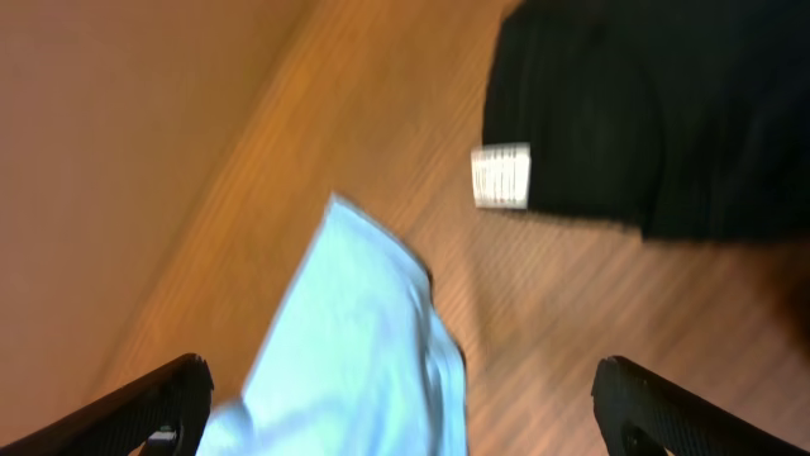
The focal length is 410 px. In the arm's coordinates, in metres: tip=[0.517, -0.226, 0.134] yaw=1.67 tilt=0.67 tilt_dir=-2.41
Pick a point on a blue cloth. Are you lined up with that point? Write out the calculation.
Blue cloth: at (352, 392)
Where the gripper would land if lowered straight down: (512, 316)
Error right in the picture ~ -0.100 m
Error up in the picture ~ -0.052 m
Picture right, in the arm's axes = (cos(yaw), sin(yaw)) = (cos(1.67), sin(1.67)) = (-0.099, 0.995)
Picture up, in the arm's axes = (-sin(yaw), cos(yaw)) = (-0.995, -0.099)
Move = error right * picture right + error up * picture up = -0.100 * (-0.099, 0.995) + (-0.052) * (-0.995, -0.099) = (0.062, -0.094) m
Target = tip + move = (0.517, -0.226) + (0.062, -0.094) = (0.579, -0.320) m
Distance to move = sqrt(0.062**2 + (-0.094)**2) = 0.113 m
Lined up (within 0.02 m)? 0.113 >= 0.02, so no
